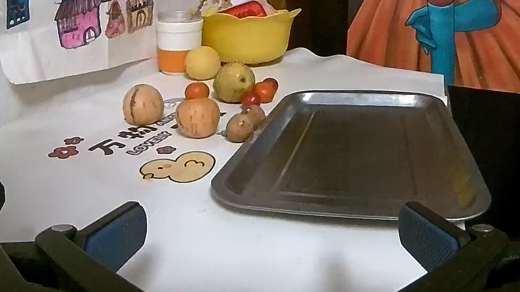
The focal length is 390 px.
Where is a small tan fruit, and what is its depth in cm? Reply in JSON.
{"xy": [141, 101], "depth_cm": 42.1}
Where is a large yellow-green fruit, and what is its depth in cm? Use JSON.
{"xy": [234, 80], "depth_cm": 49.4}
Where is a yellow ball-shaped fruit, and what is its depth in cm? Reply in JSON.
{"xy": [202, 64], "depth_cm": 62.2}
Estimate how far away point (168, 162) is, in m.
0.344
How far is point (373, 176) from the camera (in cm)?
31.7
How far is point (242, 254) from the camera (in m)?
0.226
